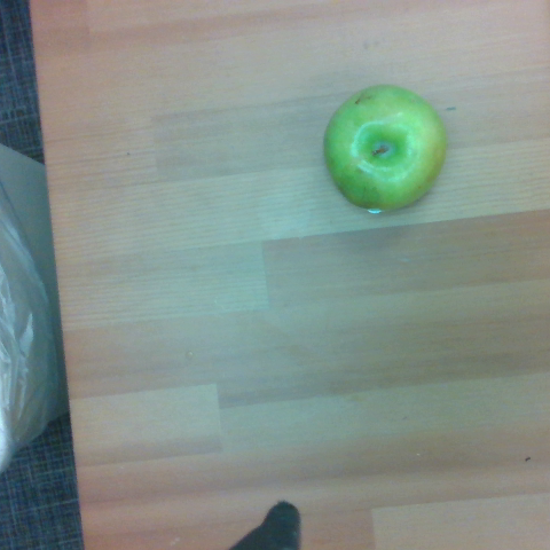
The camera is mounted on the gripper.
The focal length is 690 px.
| width (the apple) | 65 mm. |
